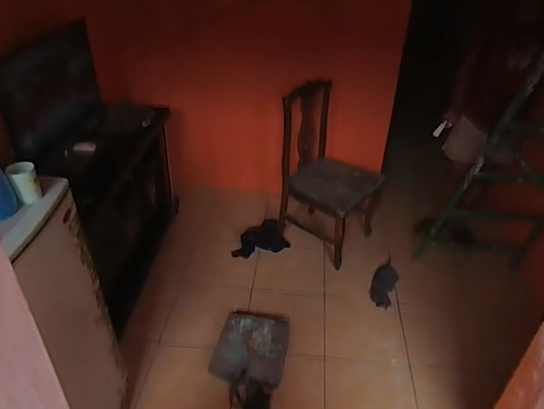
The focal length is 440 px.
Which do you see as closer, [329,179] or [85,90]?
[85,90]

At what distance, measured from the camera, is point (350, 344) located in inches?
81.17

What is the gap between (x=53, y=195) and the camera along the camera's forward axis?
124.6 centimetres

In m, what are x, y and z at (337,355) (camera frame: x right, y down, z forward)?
(0.305, 0.698, 2.017)

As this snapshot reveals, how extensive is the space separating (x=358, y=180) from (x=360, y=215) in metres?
0.398

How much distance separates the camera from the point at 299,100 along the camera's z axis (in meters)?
2.371

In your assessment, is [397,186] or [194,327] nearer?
[194,327]

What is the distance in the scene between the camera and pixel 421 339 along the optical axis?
2150 mm

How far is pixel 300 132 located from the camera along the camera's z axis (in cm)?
246.7

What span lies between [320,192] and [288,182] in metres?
0.221

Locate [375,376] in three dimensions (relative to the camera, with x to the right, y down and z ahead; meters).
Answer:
(0.465, 0.768, 1.948)

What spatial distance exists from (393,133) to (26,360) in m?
2.756

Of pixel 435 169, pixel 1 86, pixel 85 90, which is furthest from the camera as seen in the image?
pixel 435 169

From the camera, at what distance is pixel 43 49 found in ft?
5.963

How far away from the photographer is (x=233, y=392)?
1863mm

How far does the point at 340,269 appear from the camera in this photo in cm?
247.1

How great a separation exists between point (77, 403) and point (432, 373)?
1446 mm

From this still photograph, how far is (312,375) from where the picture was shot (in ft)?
6.358

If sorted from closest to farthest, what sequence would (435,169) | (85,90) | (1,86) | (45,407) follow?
(45,407), (1,86), (85,90), (435,169)

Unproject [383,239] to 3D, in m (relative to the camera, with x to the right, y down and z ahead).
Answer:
(0.699, 0.217, 2.732)

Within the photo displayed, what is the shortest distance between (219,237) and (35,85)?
1263 mm

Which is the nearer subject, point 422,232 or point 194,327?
point 194,327

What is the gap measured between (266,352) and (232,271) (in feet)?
1.875
